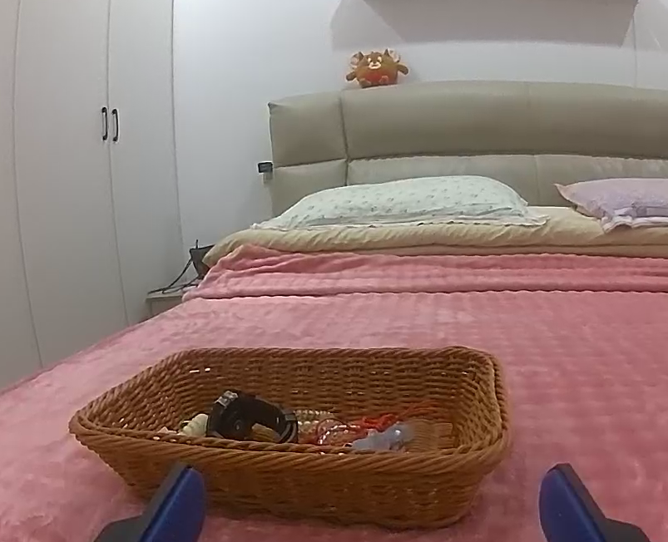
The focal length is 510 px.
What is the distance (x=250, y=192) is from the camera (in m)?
2.148

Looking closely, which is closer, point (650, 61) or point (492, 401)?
point (492, 401)

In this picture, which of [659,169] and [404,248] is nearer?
[404,248]

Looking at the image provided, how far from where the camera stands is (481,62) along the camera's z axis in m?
1.860

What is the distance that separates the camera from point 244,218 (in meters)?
2.167

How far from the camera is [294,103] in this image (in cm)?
188.2

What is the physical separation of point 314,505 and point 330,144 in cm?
168.2

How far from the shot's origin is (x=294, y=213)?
1.411 meters

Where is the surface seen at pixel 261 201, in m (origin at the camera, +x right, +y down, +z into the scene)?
(-0.305, -0.295, 2.142)

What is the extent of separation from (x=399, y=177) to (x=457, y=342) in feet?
3.904

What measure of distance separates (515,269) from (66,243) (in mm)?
1352

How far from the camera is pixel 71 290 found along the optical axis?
153.2 cm

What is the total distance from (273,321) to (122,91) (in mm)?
1443

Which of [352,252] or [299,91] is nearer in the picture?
[352,252]

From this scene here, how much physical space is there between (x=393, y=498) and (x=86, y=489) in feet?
0.784

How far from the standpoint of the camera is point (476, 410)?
333mm

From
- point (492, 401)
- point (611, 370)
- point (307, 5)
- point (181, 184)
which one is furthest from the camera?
point (181, 184)

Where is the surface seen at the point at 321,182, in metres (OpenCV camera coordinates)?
(-0.047, -0.323, 1.853)

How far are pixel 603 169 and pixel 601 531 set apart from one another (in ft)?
5.930

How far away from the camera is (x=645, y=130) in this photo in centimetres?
157.3

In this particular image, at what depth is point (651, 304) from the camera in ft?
2.563

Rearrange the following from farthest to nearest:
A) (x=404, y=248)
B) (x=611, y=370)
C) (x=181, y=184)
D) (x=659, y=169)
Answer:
(x=181, y=184)
(x=659, y=169)
(x=404, y=248)
(x=611, y=370)

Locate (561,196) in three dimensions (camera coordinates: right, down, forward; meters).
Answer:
(0.754, -0.268, 1.594)
